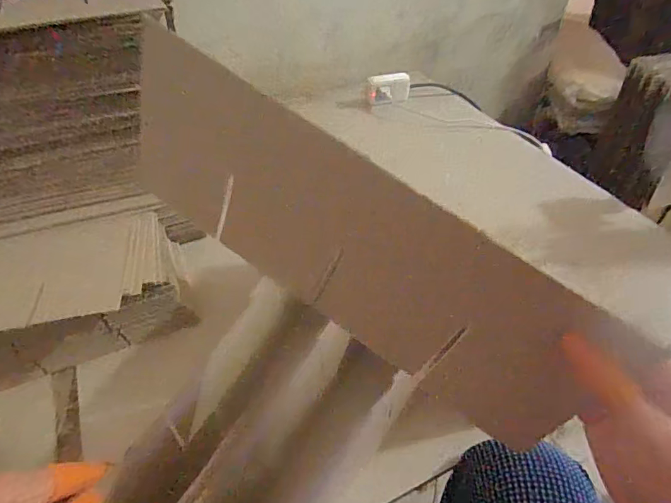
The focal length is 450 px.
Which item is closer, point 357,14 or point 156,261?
point 156,261

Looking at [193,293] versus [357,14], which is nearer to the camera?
[193,293]

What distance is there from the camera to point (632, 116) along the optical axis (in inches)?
42.68

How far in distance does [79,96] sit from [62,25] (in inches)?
3.28

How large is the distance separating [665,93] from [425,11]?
56.2 cm

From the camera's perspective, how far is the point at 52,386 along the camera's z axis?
0.514 metres

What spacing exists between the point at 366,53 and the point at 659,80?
0.657 m

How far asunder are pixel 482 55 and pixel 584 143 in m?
0.378

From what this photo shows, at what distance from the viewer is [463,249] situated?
25.7 centimetres

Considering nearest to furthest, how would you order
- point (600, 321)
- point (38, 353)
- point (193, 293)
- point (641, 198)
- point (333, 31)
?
point (600, 321)
point (38, 353)
point (193, 293)
point (333, 31)
point (641, 198)

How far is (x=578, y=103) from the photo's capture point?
4.002 ft

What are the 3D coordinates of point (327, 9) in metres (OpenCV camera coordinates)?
(-0.017, -0.528, 0.978)

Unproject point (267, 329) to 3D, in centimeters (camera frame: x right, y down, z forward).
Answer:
(-6.0, 7.0, 39.8)

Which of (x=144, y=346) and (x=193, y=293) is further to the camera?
(x=193, y=293)

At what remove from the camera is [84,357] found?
1.725 ft

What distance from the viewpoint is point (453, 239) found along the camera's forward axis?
10.12 inches

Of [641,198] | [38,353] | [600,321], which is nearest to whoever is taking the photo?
[600,321]

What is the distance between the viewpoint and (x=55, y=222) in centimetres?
62.9

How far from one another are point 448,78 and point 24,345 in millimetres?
1072

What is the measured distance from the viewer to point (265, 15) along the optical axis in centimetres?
94.2

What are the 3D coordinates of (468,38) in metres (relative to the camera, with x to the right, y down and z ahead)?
(0.334, -0.535, 1.124)

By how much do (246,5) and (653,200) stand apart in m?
1.037

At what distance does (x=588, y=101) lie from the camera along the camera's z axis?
1.202 m
